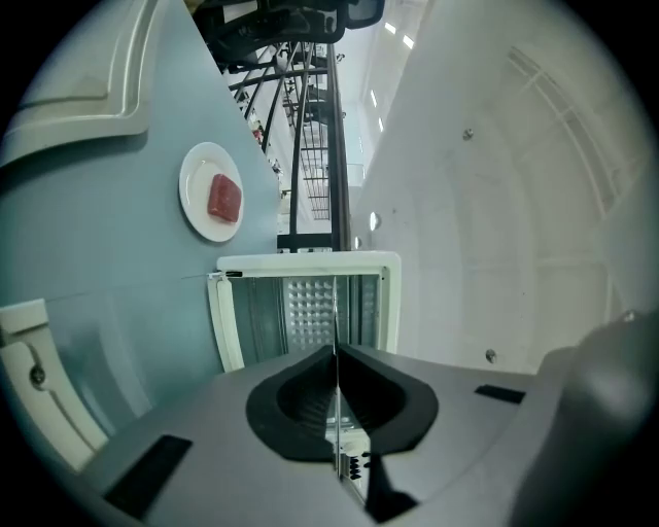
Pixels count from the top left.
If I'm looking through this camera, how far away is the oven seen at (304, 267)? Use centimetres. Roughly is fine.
18 centimeters

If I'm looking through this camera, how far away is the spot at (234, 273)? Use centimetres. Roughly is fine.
19 centimeters

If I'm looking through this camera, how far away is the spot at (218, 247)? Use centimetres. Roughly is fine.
21 centimeters

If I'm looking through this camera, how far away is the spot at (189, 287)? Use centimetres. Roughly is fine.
15 centimeters

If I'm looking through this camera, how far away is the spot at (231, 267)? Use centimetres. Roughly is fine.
19 centimeters

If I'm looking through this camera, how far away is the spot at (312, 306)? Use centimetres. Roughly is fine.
44 centimeters

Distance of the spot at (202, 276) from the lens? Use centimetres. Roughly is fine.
18 centimeters

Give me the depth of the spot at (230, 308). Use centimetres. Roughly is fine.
19 centimeters

